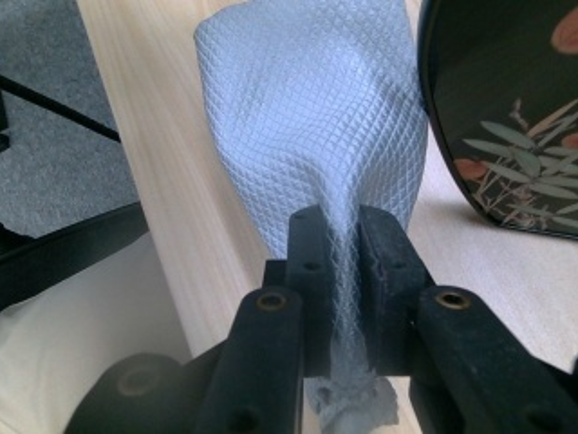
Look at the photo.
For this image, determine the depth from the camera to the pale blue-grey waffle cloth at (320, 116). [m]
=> 0.102 m
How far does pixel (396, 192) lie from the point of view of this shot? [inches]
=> 4.2 in
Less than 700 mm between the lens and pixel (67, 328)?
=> yep
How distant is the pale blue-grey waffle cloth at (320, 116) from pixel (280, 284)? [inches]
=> 1.8 in
